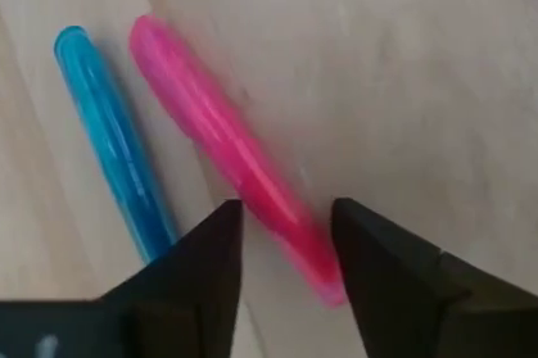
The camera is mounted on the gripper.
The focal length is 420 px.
The blue marker at [100, 103] sits toward which compass direction, east or west, if this photo was taken with the camera level and looking south? East.
To separate the pink marker at [191, 98] from the blue marker at [100, 103] by inserting the gripper between them, on which side of the pink marker at [191, 98] does it enter in the image, right or left? Left.
